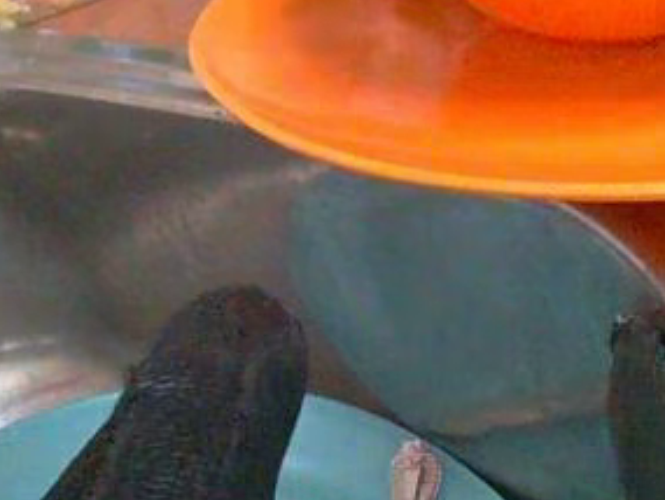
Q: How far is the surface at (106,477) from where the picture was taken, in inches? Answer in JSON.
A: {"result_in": 2.7}
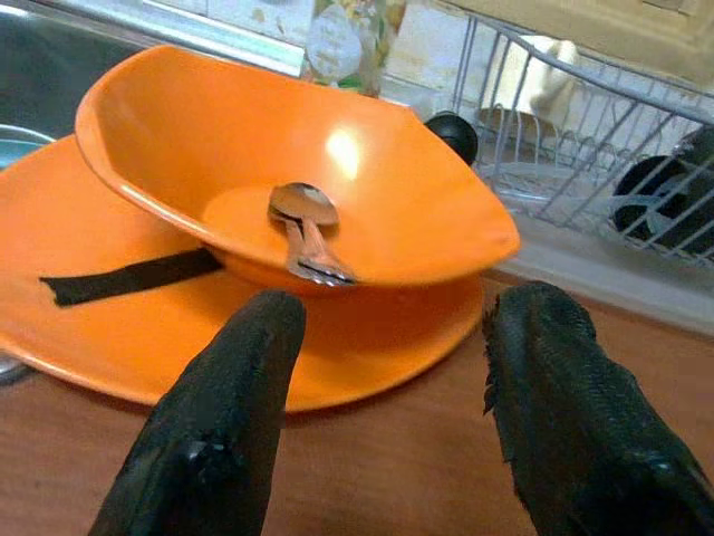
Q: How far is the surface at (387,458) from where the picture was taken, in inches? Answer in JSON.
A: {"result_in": 6.5}
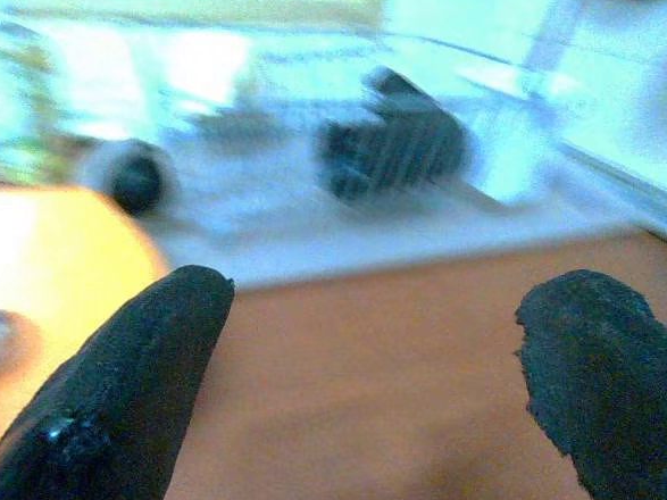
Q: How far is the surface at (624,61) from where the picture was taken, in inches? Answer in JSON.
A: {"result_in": 18.1}
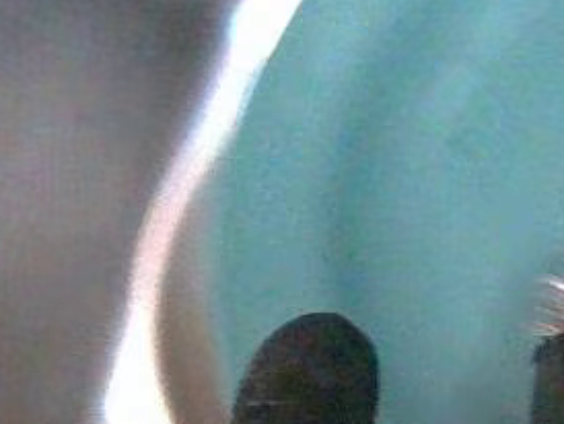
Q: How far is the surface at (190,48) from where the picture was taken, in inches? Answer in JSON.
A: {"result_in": 13.0}
